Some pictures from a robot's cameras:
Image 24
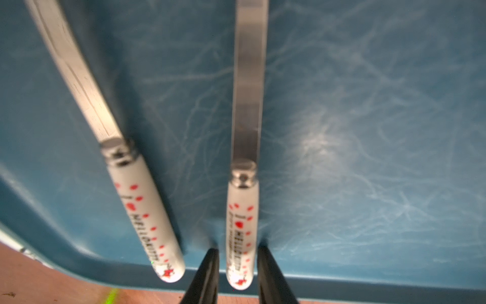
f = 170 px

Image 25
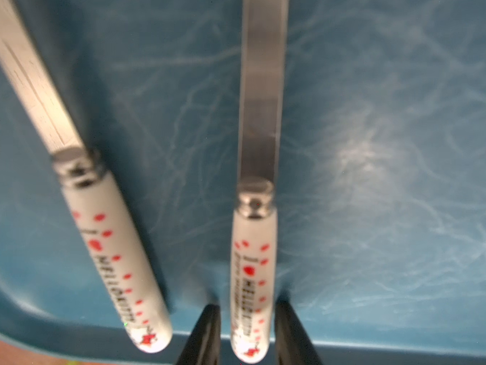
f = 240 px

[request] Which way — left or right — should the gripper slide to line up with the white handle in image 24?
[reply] Left
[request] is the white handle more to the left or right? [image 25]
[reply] Left
